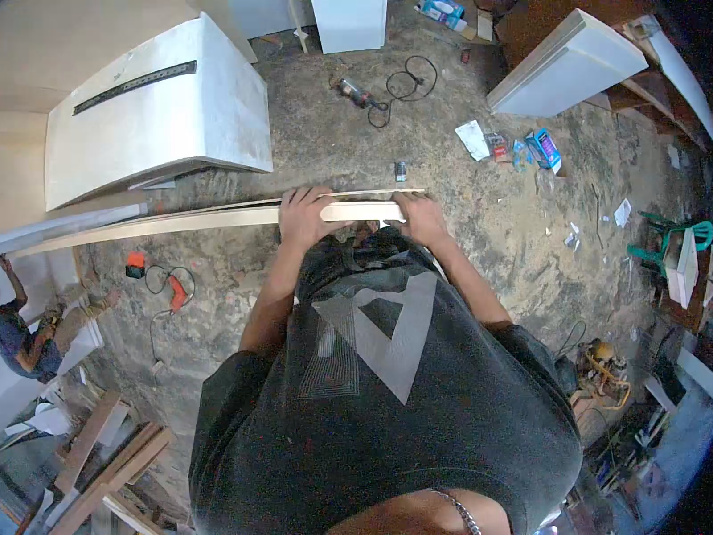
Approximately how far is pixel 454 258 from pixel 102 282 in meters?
2.236

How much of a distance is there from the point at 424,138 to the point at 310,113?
581 mm

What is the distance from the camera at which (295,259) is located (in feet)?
1.588

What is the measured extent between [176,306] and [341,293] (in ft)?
5.043

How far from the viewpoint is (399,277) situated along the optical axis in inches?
16.24

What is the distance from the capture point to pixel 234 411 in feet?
0.830

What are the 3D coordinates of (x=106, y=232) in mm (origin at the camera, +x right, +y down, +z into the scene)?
(-901, -134, 683)

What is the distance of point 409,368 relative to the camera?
0.770ft

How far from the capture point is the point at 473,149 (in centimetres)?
125.0

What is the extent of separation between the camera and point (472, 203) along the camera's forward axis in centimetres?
132.8

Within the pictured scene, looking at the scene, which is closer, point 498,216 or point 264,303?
point 264,303

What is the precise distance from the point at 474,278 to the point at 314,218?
0.306 m

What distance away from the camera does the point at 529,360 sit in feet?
1.021

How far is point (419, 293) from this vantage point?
364mm

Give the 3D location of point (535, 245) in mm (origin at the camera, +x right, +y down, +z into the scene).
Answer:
(1069, -130, 1377)

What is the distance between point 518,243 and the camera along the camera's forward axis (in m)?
1.392

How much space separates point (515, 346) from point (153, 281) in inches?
73.08

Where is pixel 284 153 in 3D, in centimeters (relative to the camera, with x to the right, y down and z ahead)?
(-34.6, -56.7, 124.1)

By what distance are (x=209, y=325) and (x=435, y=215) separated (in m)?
1.517
